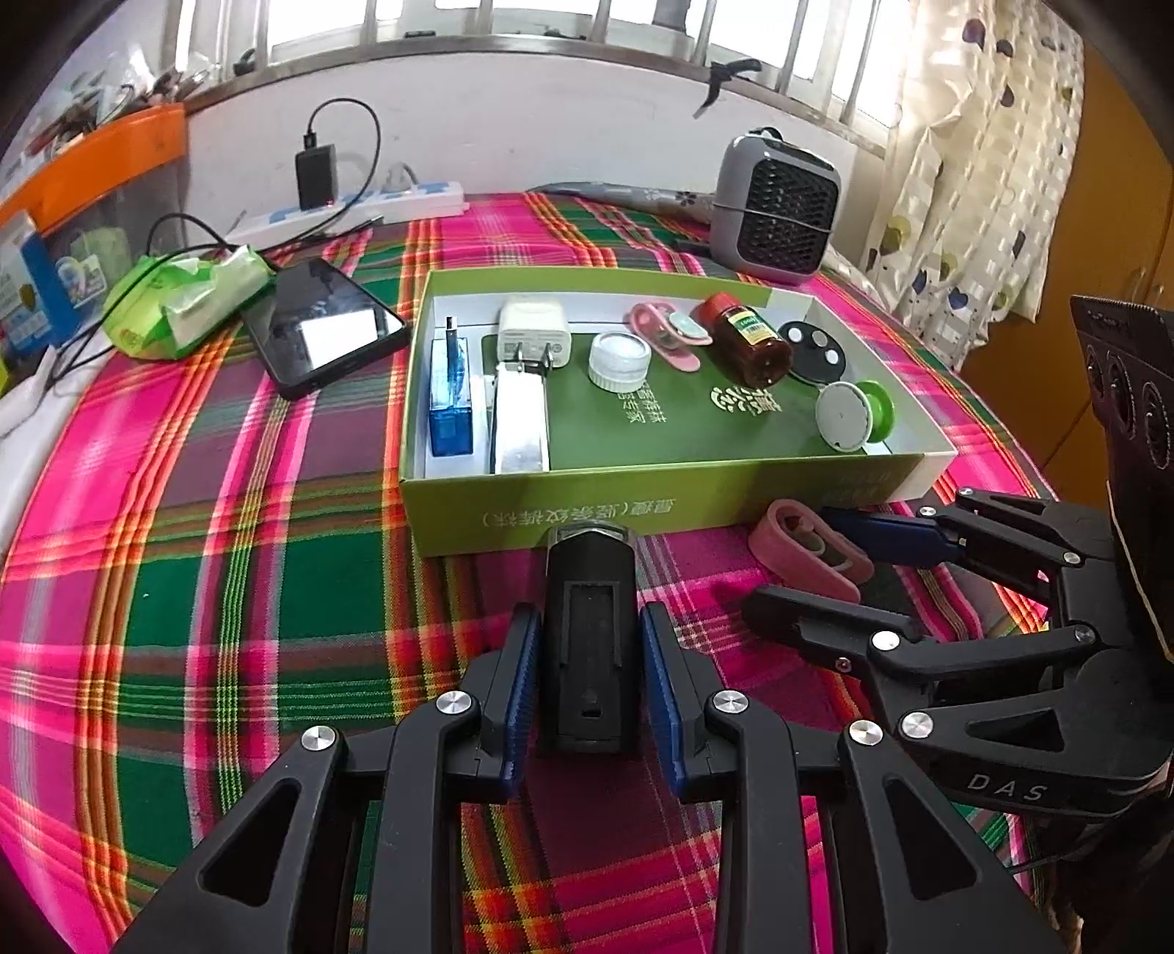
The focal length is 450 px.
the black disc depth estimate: 234 mm
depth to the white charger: 188 mm
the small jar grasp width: 28 mm
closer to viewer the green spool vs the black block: the black block
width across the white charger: 32 mm
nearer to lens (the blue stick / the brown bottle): the blue stick
